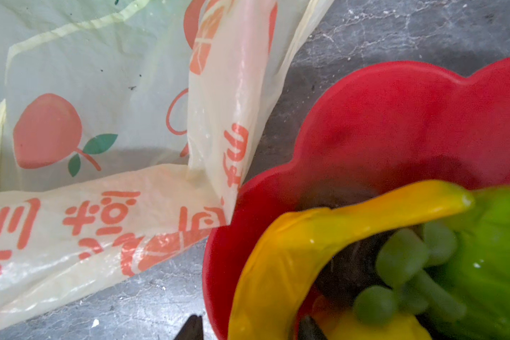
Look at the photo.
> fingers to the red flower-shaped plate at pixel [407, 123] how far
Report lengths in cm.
about 12.4 cm
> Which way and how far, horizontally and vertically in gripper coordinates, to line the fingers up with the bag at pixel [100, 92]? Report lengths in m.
left 0.107 m; up 0.068 m
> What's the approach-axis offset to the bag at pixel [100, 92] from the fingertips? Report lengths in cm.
about 12.6 cm
